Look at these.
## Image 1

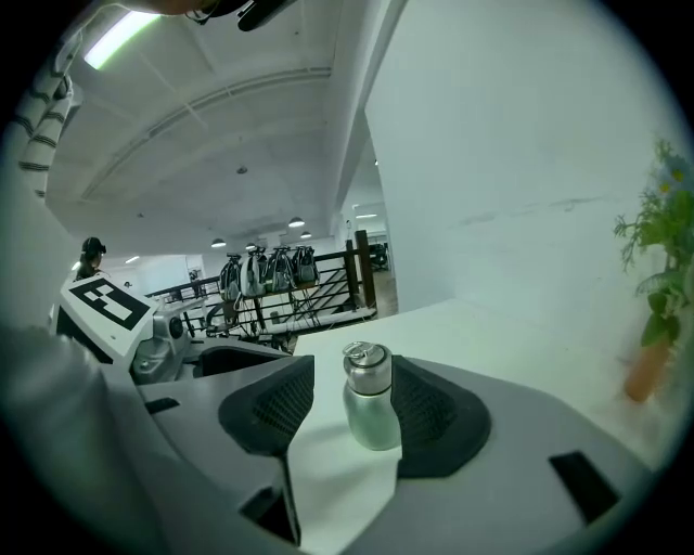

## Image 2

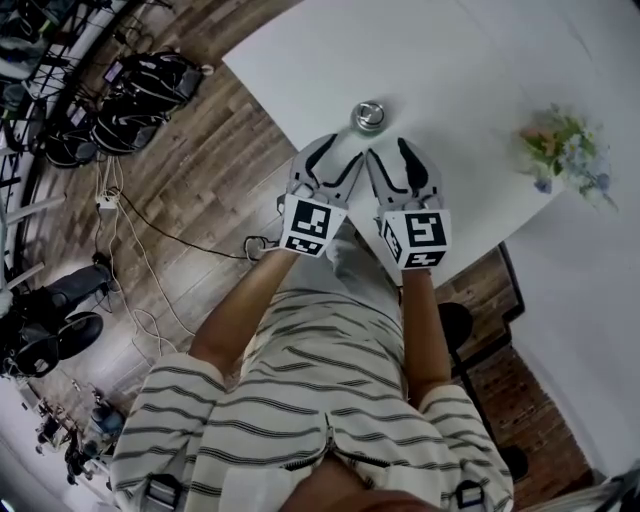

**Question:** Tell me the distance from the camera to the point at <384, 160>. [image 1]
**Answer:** Approximately 927 mm

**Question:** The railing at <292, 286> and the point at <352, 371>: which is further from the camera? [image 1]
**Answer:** The railing at <292, 286>

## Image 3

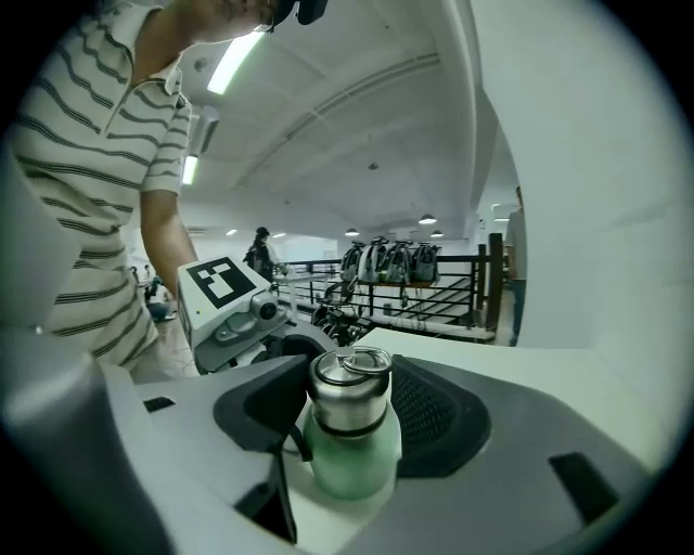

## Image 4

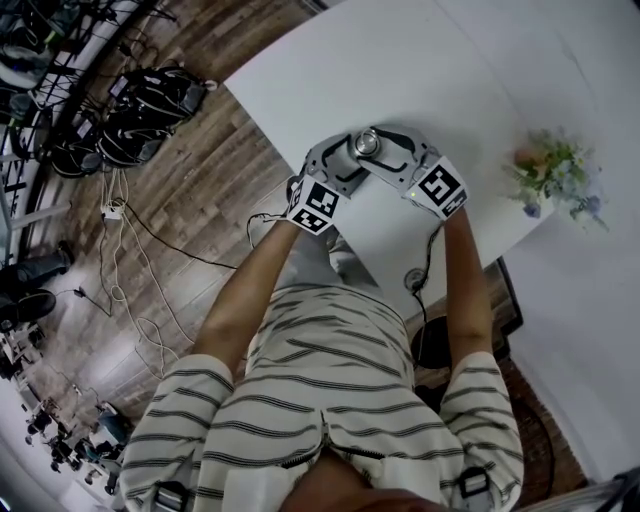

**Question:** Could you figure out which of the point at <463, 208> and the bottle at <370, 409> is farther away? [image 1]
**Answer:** The point at <463, 208>

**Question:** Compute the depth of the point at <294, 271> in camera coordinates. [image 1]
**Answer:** Approximately 1918 mm

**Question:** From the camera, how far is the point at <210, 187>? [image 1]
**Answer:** Approximately 3295 mm

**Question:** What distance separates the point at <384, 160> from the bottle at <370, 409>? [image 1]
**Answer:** Approximately 1217 mm

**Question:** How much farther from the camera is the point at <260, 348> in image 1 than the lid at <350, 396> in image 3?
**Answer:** 77 mm

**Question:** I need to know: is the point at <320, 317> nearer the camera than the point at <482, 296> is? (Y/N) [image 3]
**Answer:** Y

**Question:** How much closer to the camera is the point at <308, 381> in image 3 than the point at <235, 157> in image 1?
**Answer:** 2632 mm

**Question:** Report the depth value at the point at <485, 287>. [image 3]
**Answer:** Approximately 2597 mm

